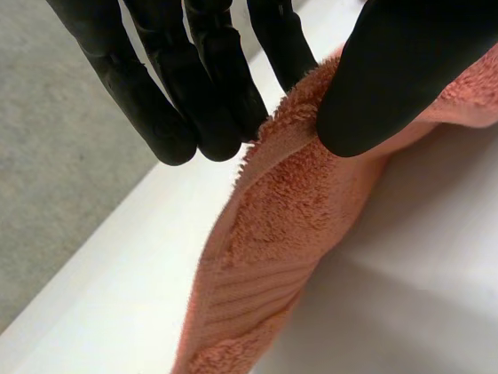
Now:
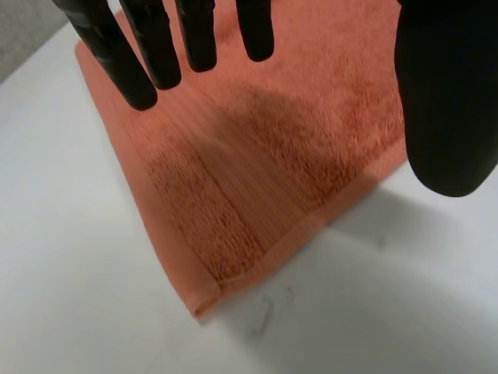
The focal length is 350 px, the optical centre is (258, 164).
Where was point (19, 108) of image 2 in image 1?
[94, 277]
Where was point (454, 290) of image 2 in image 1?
out of view
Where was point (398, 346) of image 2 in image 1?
out of view
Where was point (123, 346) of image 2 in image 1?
out of view
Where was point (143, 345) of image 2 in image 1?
out of view
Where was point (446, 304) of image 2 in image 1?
out of view
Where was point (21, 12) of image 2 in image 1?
[104, 181]
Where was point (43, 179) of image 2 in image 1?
out of view
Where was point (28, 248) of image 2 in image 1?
out of view
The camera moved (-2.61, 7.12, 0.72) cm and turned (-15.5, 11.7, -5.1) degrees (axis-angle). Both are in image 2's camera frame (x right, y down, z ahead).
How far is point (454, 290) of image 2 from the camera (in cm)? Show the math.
Match in image 1: out of view, so can't triangulate
Depth ≈ 11.9 cm
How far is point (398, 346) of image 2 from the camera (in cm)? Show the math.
Match in image 1: out of view, so can't triangulate
Depth ≈ 11.6 cm
